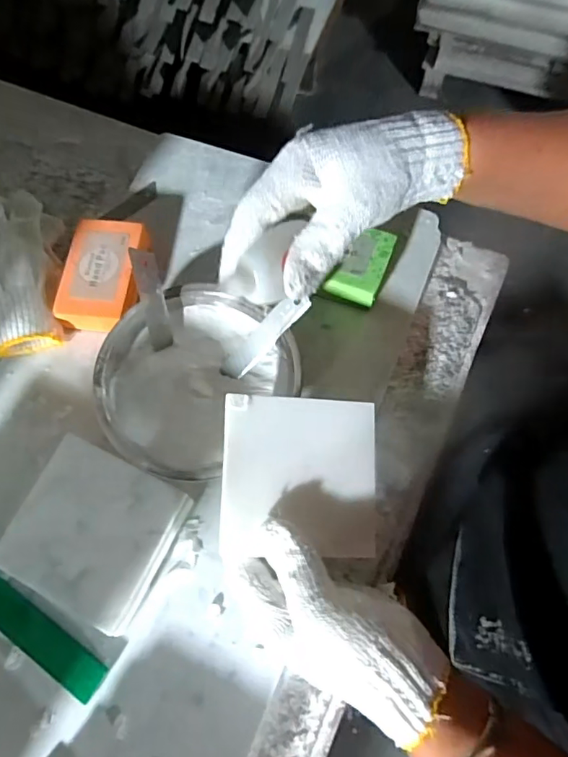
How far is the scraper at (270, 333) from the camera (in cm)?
38.7
